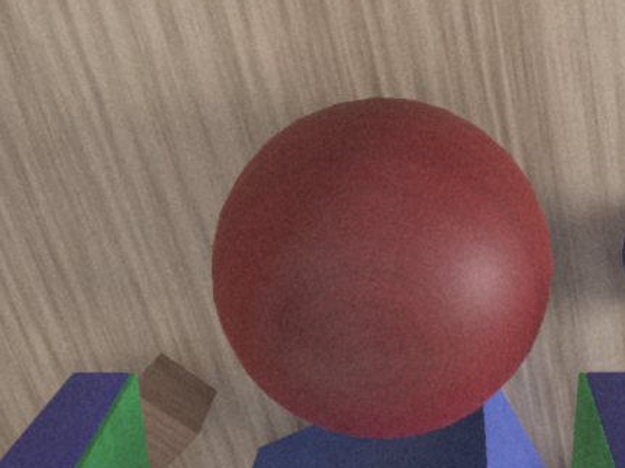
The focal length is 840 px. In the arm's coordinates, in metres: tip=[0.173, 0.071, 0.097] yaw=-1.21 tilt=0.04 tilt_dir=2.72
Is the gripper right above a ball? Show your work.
Ball: at (382, 267)
Where the gripper would land: (369, 373)
Offset right in the picture ≈ 0.002 m
Offset up in the picture ≈ 0.019 m
Picture right, in the arm's axes = (cos(yaw), sin(yaw)) = (cos(-1.21), sin(-1.21)) = (0.353, -0.936)
Picture up, in the arm's axes = (-sin(yaw), cos(yaw)) = (0.936, 0.353)
Move = offset right · picture right + offset up · picture up = 0.002 · (0.353, -0.936) + 0.019 · (0.936, 0.353) = (0.018, 0.005) m
Target = tip + move = (0.173, 0.071) + (0.018, 0.005) = (0.191, 0.076) m
Length of the move = √(0.018² + 0.005²) = 0.019 m
Lined up (within 0.02 m)? 0.019 < 0.02, so yes
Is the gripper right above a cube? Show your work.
Cube: at (171, 410)
Where the gripper would land: (369, 373)
Offset right in the picture ≈ -0.058 m
Offset up in the picture ≈ -0.050 m
Picture right, in the arm's axes = (cos(yaw), sin(yaw)) = (cos(-1.21), sin(-1.21)) = (0.353, -0.936)
Picture up, in the arm's axes = (-sin(yaw), cos(yaw)) = (0.936, 0.353)
Move = offset right · picture right + offset up · picture up = -0.058 · (0.353, -0.936) + (-0.050) · (0.936, 0.353) = (-0.067, 0.037) m
Target = tip + move = (0.173, 0.071) + (-0.067, 0.037) = (0.106, 0.108) m
Length of the move = √((-0.067)² + 0.037²) = 0.077 m
Lined up (within 0.02 m)? 0.077 ≥ 0.02, so no
